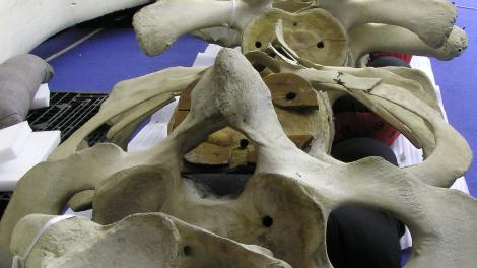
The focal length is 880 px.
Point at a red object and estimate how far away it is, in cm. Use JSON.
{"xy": [363, 127], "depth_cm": 218.4}
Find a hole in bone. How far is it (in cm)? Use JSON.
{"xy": [218, 182], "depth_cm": 160.2}
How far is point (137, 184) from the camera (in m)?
1.449
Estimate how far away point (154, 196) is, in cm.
144.6
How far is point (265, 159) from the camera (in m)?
1.429
